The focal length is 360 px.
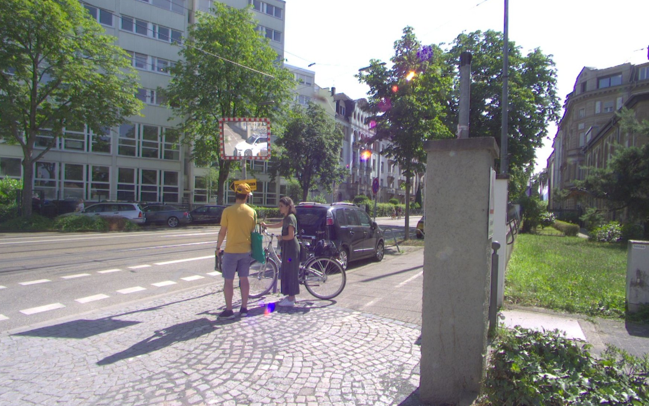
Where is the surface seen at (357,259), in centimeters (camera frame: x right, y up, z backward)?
(89, -147, -975)

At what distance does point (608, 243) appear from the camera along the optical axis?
16.3 metres

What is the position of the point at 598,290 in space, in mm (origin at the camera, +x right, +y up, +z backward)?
(4448, -1371, -5999)

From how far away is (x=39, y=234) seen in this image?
1518 centimetres

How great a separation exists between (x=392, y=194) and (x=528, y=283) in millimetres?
74370

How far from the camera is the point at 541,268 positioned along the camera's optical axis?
805cm

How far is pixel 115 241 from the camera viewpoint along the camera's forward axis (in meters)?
13.4

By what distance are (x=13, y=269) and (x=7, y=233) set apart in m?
9.77

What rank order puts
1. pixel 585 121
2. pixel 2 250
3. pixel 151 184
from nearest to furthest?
pixel 2 250 → pixel 151 184 → pixel 585 121

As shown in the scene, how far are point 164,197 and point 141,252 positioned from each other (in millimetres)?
19700

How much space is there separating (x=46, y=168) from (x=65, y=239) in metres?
23.4

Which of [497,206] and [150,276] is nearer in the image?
[497,206]

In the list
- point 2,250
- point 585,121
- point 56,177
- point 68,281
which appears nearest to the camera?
point 68,281

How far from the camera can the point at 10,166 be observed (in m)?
29.0

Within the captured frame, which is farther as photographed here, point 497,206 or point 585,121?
point 585,121

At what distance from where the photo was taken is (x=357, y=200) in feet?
189

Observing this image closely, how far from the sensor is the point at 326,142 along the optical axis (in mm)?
36457

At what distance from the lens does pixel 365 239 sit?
10084 millimetres

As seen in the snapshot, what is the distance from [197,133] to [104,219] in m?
15.1

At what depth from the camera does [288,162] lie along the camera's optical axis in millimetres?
37301

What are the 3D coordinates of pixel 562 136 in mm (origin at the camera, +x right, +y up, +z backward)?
(42750, 11514, -66799)

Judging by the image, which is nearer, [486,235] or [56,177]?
[486,235]

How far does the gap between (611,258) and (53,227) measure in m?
22.1
